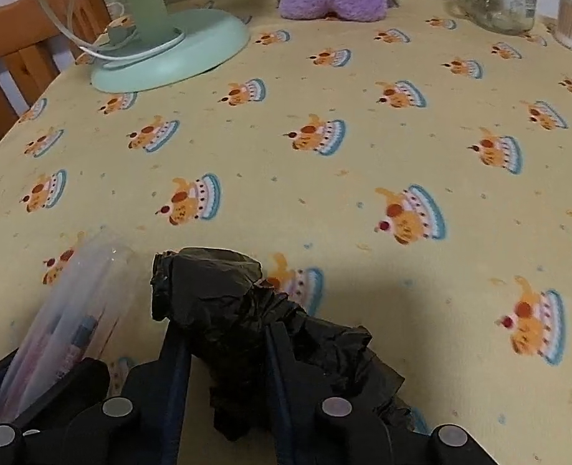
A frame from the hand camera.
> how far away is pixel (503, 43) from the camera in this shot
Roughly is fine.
Its depth is about 32 centimetres.
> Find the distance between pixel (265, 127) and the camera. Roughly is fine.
It's about 25 centimetres away.
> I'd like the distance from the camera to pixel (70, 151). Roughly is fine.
Pixel (70, 151) sits about 26 centimetres away.
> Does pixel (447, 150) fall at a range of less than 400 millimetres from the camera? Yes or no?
yes
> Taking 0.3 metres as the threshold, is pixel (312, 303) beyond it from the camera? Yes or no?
no
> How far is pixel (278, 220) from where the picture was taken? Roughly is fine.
Pixel (278, 220) sits about 19 centimetres away.
